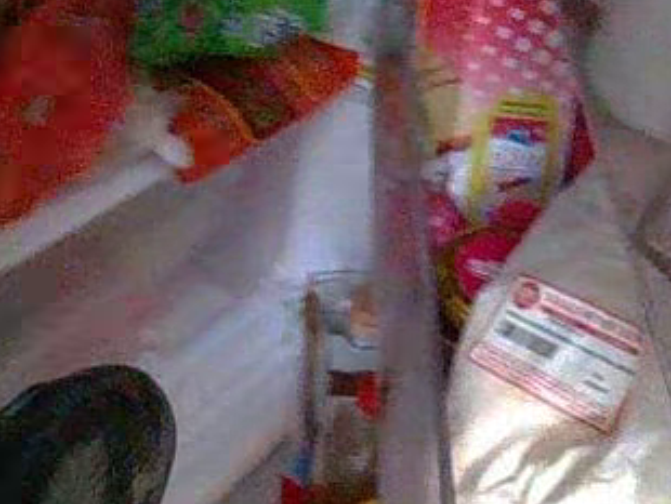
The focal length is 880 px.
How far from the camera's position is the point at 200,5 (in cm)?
59.7

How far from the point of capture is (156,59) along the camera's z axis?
60.9 cm

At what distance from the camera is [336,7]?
27.78 inches

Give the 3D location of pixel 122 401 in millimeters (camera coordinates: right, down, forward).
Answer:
(-22, 16, 90)

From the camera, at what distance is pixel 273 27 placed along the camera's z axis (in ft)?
2.135

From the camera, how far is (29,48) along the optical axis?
1.703 ft

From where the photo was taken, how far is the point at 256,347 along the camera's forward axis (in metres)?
0.826

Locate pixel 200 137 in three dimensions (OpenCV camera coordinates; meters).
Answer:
(-0.095, -0.080, 0.627)

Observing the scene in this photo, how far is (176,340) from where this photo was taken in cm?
76.3

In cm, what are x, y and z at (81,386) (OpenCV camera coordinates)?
(-2.6, 1.4, 8.8)

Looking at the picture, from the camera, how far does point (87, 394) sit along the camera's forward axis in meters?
0.086

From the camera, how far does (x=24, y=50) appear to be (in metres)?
0.517
